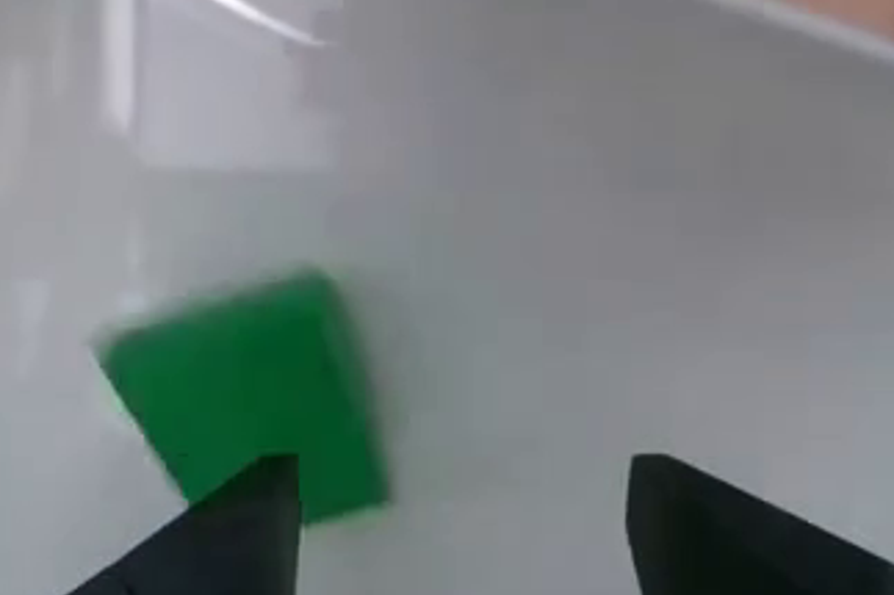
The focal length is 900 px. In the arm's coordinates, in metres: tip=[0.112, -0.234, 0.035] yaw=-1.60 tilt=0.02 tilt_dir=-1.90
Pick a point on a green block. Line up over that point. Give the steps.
Green block: at (250, 391)
Going straight down, the gripper lands at: (429, 367)
Error right in the picture: about -0.028 m
Error up in the picture: about 0.003 m
Picture right, in the arm's axes = (cos(yaw), sin(yaw)) = (cos(-1.60), sin(-1.60)) = (-0.029, -1.000)
Picture up, in the arm's axes = (-sin(yaw), cos(yaw)) = (1.000, -0.029)
Move = error right * picture right + error up * picture up = -0.028 * (-0.029, -1.000) + 0.003 * (1.000, -0.029) = (0.004, 0.028) m
New position = tip + move = (0.112, -0.234) + (0.004, 0.028) = (0.116, -0.206) m
Length of the move = sqrt(0.004^2 + 0.028^2) = 0.028 m
Lined up already (within 0.02 m)? 0.028 >= 0.02, so no
